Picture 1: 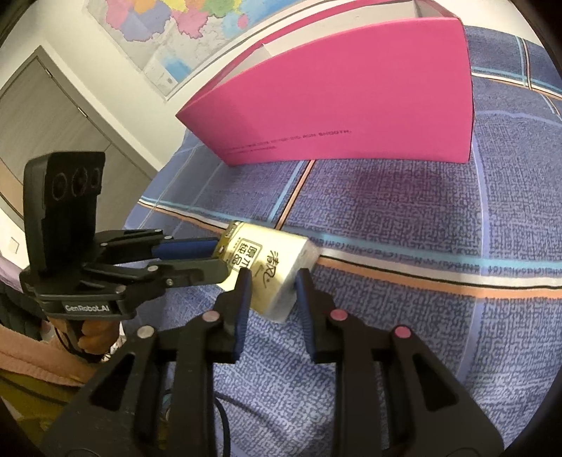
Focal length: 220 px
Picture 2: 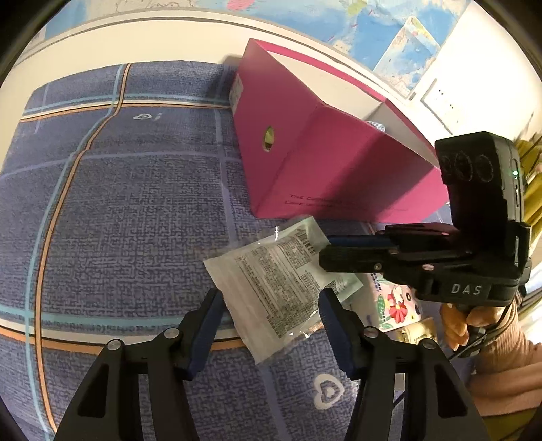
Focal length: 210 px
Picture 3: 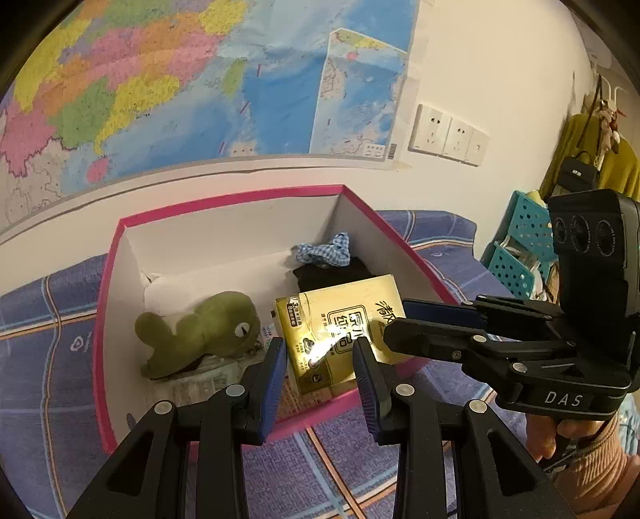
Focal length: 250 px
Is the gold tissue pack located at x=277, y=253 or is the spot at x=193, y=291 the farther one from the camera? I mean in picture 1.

the spot at x=193, y=291

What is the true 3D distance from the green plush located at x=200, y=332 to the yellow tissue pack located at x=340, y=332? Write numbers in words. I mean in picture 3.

one hundred twenty-nine millimetres

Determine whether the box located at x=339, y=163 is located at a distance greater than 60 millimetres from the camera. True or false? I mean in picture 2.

true

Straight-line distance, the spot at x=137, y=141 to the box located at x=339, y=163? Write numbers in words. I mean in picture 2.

one hundred ninety-three millimetres

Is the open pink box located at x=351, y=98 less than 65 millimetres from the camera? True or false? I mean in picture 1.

false

